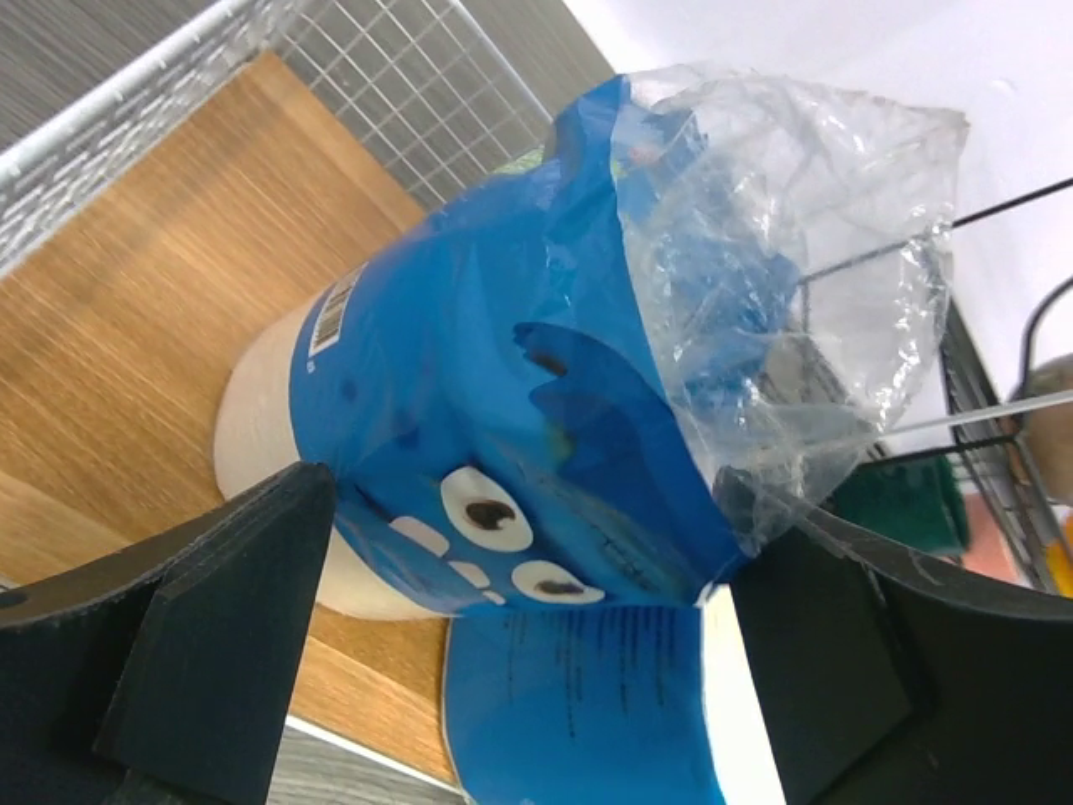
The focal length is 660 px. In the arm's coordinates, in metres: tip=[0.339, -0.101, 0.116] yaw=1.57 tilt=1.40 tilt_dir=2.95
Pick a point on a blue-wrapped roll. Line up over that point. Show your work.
Blue-wrapped roll: at (487, 384)
Where the gripper would land: (296, 551)
Error right in the image: about -0.038 m (measured parallel to the ground, though from here the point appears right of the landing spot)
Error up in the image: about 0.002 m
Image right, in the arm's axes = (cos(yaw), sin(yaw)) = (cos(1.57), sin(1.57)) = (0.001, 1.000)
Image up, in the arm's axes = (-sin(yaw), cos(yaw)) = (-1.000, 0.001)
Move = error right * image right + error up * image up = -0.038 * (0.001, 1.000) + 0.002 * (-1.000, 0.001) = (-0.002, -0.038) m
Target = tip + move = (0.339, -0.101) + (-0.002, -0.038) = (0.337, -0.139) m
Length of the move = sqrt((-0.002)^2 + (-0.038)^2) = 0.038 m
Already lined up (within 0.02 m)? 0.038 >= 0.02, so no
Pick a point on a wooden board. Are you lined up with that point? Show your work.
Wooden board: at (151, 336)
Where the gripper would land: (296, 551)
Error right in the image: about -0.056 m
Error up in the image: about 0.055 m
Image right, in the arm's axes = (cos(yaw), sin(yaw)) = (cos(1.57), sin(1.57)) = (0.001, 1.000)
Image up, in the arm's axes = (-sin(yaw), cos(yaw)) = (-1.000, 0.001)
Move = error right * image right + error up * image up = -0.056 * (0.001, 1.000) + 0.055 * (-1.000, 0.001) = (-0.055, -0.056) m
Target = tip + move = (0.339, -0.101) + (-0.055, -0.056) = (0.284, -0.157) m
Length of the move = sqrt((-0.055)^2 + (-0.056)^2) = 0.078 m
Lined up (within 0.02 m)? 0.078 >= 0.02, so no
